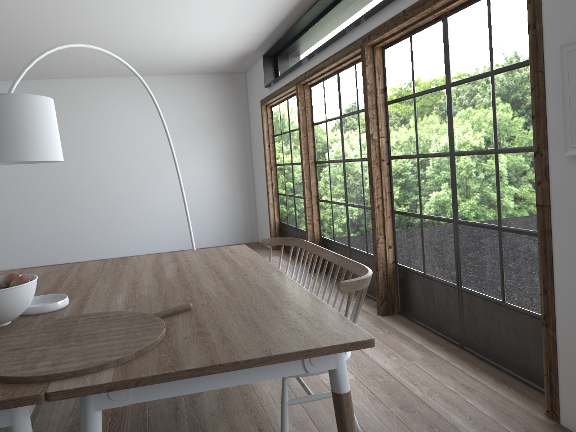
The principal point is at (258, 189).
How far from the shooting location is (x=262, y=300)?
2.01 metres

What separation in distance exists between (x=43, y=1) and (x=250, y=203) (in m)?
4.77

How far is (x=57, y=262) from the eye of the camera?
770 centimetres

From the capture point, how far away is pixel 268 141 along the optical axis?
24.3 feet

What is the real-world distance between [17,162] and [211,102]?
5832 mm

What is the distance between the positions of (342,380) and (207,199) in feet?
22.1

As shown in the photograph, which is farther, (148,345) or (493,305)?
(493,305)

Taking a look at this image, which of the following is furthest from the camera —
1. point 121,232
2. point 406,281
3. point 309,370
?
point 121,232

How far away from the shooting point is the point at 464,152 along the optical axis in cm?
304

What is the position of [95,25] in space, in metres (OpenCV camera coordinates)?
(-1.67, -1.68, 5.07)

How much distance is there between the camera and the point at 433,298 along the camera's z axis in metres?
3.52

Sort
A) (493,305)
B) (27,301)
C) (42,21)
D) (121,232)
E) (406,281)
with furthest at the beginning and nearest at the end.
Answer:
1. (121,232)
2. (42,21)
3. (406,281)
4. (493,305)
5. (27,301)

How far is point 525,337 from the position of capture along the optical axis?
2.67 metres

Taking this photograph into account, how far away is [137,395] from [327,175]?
4.16 meters

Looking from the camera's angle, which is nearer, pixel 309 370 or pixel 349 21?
pixel 309 370

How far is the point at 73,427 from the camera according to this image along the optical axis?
2.61 m

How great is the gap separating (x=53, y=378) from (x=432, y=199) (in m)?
2.75

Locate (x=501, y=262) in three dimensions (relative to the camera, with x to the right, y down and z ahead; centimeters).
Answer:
(136, 41, 280)

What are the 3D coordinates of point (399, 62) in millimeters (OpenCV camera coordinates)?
(1041, -946, 3713)

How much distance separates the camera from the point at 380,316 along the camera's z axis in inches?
158

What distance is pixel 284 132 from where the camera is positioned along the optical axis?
681cm

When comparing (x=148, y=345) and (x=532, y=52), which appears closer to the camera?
(x=148, y=345)

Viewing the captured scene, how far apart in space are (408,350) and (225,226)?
17.2 ft
